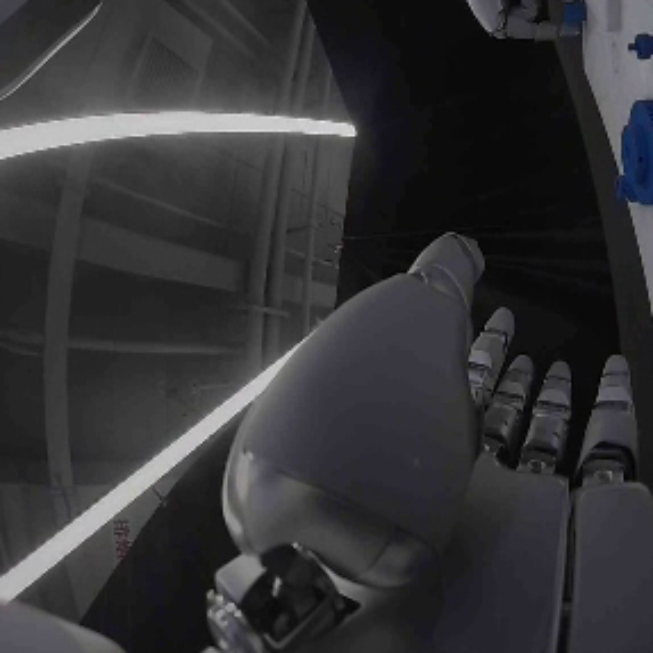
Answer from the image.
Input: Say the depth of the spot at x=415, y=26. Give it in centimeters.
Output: 109.4
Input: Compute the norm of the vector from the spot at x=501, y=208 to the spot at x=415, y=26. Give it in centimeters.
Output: 82.1
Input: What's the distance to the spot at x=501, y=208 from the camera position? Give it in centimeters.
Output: 92.6
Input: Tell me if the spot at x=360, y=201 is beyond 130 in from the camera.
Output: Nope.
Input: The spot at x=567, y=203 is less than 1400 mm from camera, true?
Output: Yep.
